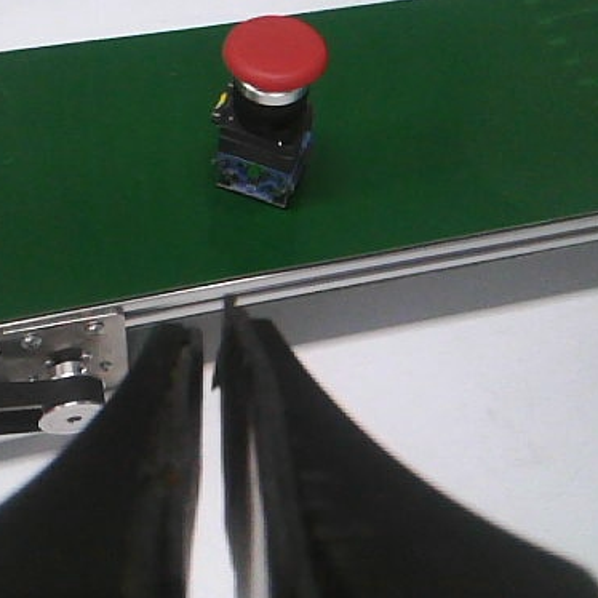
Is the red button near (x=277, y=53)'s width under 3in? Yes.
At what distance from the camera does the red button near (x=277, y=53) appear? Around 28.3cm.
